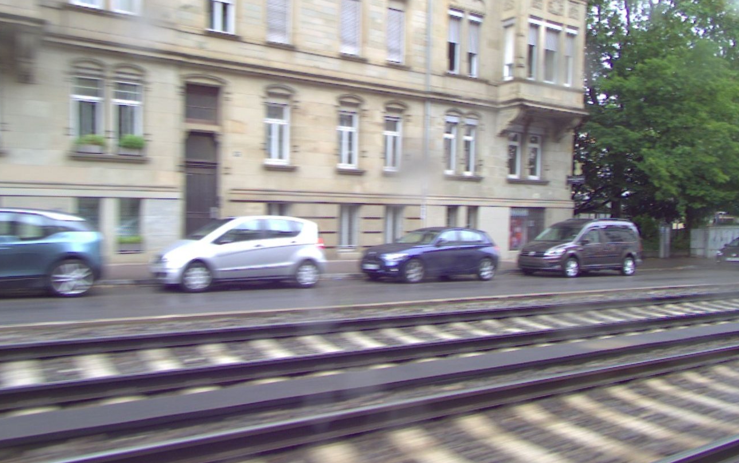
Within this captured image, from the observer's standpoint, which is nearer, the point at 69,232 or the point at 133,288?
the point at 69,232

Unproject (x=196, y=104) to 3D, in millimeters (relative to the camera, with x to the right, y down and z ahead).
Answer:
(-5598, -3946, 17761)

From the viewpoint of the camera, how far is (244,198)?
16.7 metres

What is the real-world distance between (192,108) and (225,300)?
8.34m

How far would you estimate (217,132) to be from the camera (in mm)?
16238

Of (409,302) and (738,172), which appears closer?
(409,302)

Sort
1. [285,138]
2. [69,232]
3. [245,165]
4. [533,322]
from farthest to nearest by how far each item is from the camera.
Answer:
[285,138]
[245,165]
[69,232]
[533,322]

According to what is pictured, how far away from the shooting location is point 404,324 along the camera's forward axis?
817 centimetres

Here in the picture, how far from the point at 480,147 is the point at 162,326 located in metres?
17.7

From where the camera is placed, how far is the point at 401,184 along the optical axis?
20.3m

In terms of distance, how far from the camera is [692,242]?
31.5m

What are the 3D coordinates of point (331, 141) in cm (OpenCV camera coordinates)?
(-127, -280, 1841)

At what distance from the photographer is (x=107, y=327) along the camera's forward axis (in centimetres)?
636

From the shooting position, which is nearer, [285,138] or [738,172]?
[285,138]

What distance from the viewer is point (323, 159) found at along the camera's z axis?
18.4 m

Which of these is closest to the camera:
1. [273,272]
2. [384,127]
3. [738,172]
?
[273,272]

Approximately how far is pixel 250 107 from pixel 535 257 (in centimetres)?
990

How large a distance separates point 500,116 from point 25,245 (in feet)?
58.4

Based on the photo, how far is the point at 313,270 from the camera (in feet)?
41.7

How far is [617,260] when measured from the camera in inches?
784

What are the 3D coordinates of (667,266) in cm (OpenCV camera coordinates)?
(1174, 133, 2381)

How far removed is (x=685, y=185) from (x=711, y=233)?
30.0 ft

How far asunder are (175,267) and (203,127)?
635 centimetres
